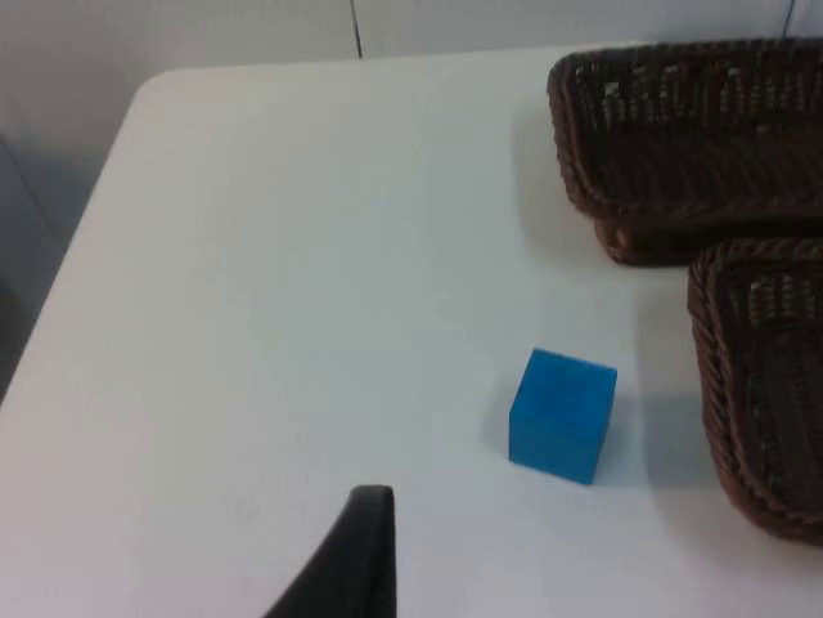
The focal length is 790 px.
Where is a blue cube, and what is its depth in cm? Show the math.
Location: (562, 415)
Edges: (543, 472), (575, 358)
Size in pixels = √((575 - 543)² + (472 - 358)²) = 118 px
Real size ≈ 6.7 cm
Depth = focal length · real size / size in pixels = 790 · 6.7 / 118 = 44.9 cm
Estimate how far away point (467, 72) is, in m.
0.729
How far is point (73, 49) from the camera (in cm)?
75.3
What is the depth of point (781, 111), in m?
0.617
